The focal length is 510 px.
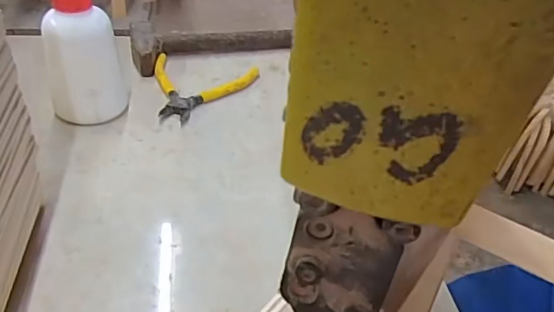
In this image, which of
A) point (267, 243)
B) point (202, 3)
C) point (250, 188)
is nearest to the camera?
point (267, 243)

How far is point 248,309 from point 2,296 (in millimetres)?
135

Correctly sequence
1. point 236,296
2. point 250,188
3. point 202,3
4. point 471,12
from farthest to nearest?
1. point 202,3
2. point 250,188
3. point 236,296
4. point 471,12

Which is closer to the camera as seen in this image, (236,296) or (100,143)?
(236,296)

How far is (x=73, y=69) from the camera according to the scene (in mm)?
419

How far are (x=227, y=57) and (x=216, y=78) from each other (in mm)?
46

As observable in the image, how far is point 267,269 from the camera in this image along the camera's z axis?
0.330 meters

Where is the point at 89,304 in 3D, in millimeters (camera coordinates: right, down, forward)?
(-112, 89, 303)

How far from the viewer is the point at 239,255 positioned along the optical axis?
0.339m

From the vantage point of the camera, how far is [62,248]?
33.8 cm

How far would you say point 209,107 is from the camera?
0.483 m

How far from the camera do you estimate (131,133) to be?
443 millimetres

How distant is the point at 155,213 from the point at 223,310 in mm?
98

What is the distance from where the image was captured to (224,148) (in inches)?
17.34

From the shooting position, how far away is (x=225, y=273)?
0.327 metres

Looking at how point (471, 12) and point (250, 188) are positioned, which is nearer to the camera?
point (471, 12)

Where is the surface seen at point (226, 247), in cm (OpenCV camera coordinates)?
(-3.4, 6.2, 34.4)

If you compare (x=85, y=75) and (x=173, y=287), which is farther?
(x=85, y=75)

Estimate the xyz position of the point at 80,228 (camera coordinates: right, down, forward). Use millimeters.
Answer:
(-137, 51, 352)

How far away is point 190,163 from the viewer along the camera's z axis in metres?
0.417

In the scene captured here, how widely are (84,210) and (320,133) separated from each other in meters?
0.309

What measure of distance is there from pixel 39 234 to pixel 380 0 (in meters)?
0.330

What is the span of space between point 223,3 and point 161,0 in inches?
3.56
